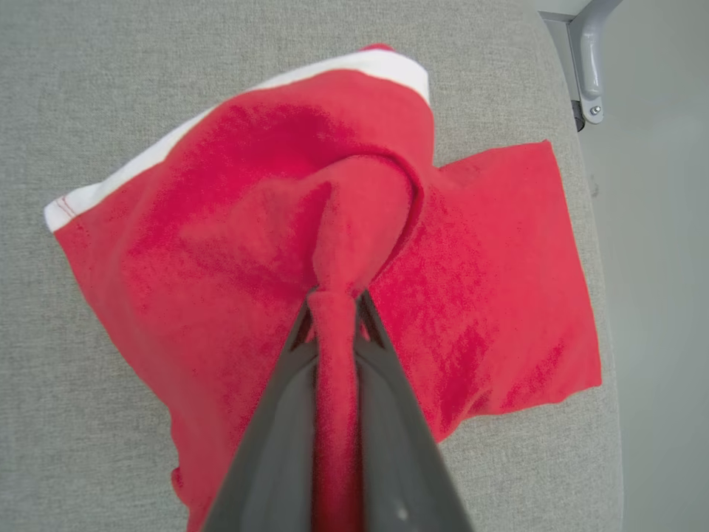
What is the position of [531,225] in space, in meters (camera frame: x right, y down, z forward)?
(0.107, -0.024, 0.231)

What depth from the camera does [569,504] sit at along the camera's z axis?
23.5 cm

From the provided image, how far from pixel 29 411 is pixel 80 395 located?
0.03m

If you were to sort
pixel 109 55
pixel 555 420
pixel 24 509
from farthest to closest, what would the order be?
1. pixel 555 420
2. pixel 109 55
3. pixel 24 509

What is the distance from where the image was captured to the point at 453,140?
24.5 centimetres

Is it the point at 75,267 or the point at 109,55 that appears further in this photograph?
the point at 109,55

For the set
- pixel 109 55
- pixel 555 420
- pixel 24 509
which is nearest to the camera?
pixel 24 509

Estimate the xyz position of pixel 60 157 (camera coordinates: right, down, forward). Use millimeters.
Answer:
(-160, -60, 182)

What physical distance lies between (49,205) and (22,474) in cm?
13.6

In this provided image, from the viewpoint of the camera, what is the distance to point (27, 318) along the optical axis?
168 millimetres

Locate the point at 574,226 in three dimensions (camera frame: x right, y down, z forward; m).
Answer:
(0.147, -0.026, 0.256)

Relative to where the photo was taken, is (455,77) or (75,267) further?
(455,77)

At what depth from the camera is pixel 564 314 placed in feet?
0.75

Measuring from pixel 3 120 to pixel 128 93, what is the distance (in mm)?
68

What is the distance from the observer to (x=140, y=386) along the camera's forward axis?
17.7cm

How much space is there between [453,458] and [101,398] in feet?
0.64

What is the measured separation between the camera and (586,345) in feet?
0.77

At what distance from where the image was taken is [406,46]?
0.25 metres

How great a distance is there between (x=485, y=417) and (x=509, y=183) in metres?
0.14

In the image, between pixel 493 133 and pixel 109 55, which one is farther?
pixel 493 133

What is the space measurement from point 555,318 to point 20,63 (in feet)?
1.14

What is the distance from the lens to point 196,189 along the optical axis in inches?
5.69

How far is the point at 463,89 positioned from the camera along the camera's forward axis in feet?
0.84
